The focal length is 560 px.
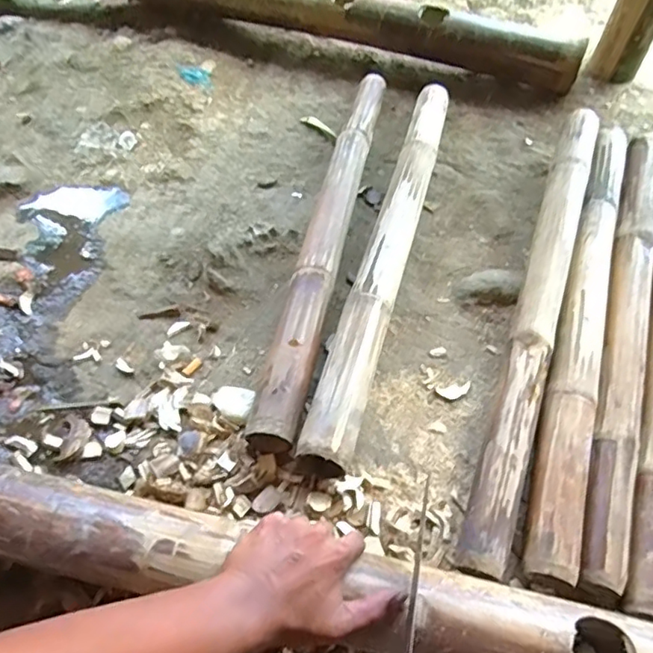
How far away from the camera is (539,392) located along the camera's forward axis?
1.922 feet

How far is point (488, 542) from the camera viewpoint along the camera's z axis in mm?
505

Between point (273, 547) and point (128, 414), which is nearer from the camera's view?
point (273, 547)

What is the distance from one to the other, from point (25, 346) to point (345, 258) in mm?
409

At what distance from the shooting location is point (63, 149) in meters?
0.876

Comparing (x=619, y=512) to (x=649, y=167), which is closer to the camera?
(x=619, y=512)

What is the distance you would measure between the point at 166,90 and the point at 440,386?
679 mm

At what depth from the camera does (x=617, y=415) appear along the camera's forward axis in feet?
1.923

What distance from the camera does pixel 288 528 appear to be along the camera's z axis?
452mm

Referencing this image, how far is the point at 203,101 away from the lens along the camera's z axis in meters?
0.941

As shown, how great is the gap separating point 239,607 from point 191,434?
231 mm

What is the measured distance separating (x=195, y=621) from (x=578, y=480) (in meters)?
0.375

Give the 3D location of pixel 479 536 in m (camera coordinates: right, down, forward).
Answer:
(0.138, 0.190, 0.508)

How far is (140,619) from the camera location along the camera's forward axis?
0.330 metres

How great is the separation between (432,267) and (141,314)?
38.0 centimetres

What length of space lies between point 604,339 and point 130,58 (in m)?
0.881

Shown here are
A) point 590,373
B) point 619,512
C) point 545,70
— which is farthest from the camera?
point 545,70

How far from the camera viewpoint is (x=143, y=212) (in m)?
0.804

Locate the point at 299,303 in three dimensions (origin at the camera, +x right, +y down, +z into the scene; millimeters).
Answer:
(-30, -26, 636)

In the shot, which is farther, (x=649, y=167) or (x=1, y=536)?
(x=649, y=167)

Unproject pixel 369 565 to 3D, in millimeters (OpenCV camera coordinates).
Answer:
(36, 201, 471)

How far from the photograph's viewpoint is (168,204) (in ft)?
2.669

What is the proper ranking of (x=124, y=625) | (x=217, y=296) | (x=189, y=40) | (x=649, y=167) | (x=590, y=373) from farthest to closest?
(x=189, y=40)
(x=649, y=167)
(x=217, y=296)
(x=590, y=373)
(x=124, y=625)
